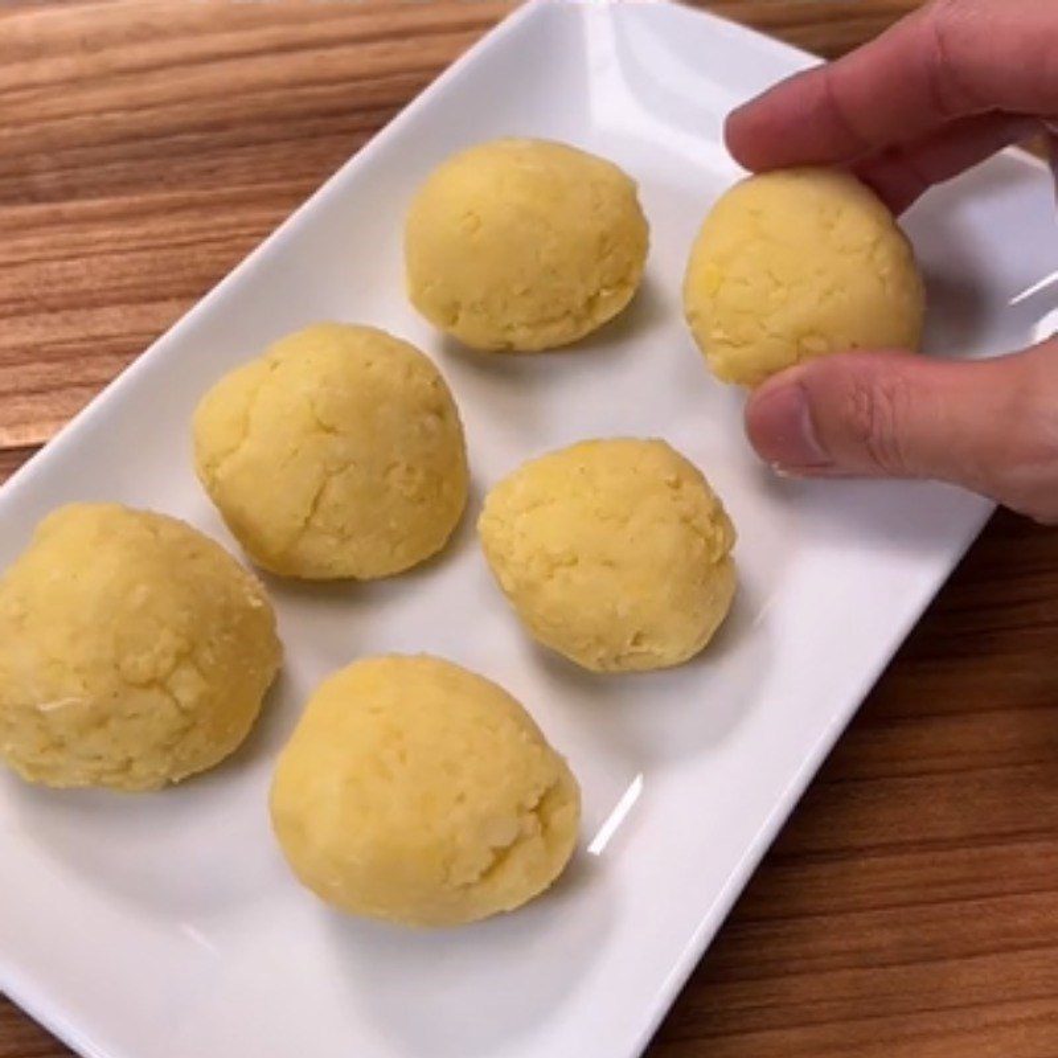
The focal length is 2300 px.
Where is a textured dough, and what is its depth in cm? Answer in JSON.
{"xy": [422, 796], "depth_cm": 37.5}
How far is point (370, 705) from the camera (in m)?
0.384
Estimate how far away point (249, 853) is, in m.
0.395
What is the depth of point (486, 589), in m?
0.428
